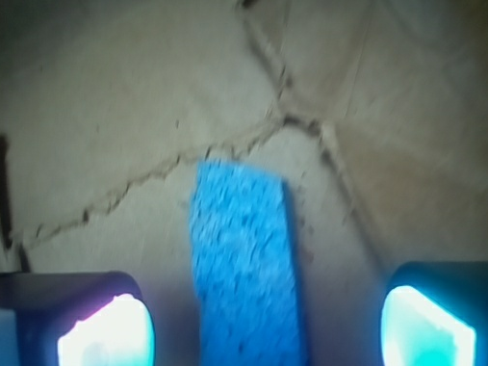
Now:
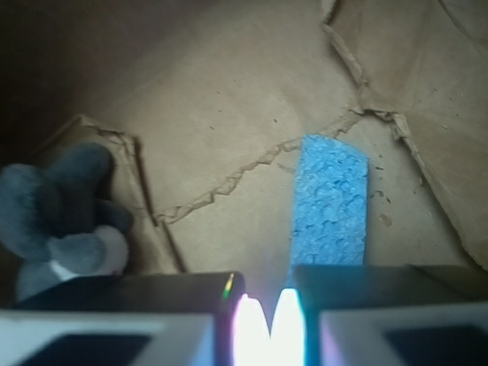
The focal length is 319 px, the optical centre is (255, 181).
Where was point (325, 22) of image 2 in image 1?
[240, 4]
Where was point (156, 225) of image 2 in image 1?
[8, 248]
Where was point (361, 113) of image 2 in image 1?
[282, 120]
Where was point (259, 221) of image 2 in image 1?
[144, 250]
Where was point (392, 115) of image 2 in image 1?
[318, 125]
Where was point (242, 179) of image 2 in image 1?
[127, 194]
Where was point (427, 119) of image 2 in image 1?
[362, 133]
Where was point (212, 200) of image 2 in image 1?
[85, 219]
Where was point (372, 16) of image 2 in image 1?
[302, 7]
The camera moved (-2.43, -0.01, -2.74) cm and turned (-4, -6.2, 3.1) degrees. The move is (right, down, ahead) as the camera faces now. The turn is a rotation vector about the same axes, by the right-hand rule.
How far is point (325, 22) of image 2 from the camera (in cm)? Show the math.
Match in image 1: (240, 4)
Lens distortion: small
Corrected for the turn = (240, 4) rotated by (4, 6.2, -3.1) degrees = (264, -26)
Parallax in x = 264 - 325 = -61 px
Pixels from centre = 264 - 255 = 9 px
Depth = (focal length * move right - pixels from centre * move ahead) / parallax = (319 * (-2.43) - 9 * (-2.74)) / (-61) = (-775.17 - (-24.66)) / (-61) = -750.51 / (-61) = 12.3 cm
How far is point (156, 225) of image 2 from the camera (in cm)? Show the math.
Match in image 1: (8, 248)
Lens distortion: too large to triangulate
Estimated depth: about 13.3 cm
